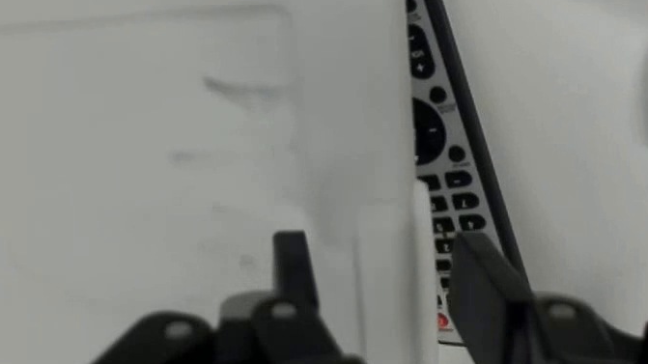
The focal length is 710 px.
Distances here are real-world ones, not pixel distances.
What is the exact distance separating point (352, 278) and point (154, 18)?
3.31 inches

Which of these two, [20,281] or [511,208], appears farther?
[511,208]

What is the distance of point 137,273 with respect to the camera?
204 mm

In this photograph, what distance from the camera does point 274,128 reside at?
181 mm

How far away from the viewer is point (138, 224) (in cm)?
19.8

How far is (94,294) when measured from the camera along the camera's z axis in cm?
20.8

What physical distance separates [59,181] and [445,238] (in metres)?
0.176

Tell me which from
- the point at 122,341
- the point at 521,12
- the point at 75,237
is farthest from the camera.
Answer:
the point at 521,12

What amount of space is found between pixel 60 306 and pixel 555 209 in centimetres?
21.7

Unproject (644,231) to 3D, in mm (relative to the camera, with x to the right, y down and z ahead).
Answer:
(139, 22, 326)

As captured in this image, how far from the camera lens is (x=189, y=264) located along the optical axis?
0.199m

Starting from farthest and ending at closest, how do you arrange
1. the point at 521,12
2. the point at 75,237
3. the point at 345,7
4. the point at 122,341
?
the point at 521,12 → the point at 75,237 → the point at 345,7 → the point at 122,341

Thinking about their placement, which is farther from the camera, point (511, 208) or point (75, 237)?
point (511, 208)

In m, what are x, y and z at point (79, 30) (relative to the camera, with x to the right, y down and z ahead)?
(-0.063, -0.039, 0.179)

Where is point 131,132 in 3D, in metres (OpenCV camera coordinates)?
(-0.052, -0.013, 0.188)

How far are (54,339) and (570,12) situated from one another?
232 millimetres

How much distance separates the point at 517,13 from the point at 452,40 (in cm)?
3.0

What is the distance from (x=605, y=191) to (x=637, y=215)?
18 mm

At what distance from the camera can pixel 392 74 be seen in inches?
6.78

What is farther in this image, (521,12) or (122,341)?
(521,12)

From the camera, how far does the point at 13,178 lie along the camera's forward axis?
0.199 meters

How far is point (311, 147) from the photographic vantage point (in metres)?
0.180

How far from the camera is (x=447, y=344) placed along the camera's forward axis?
352 millimetres
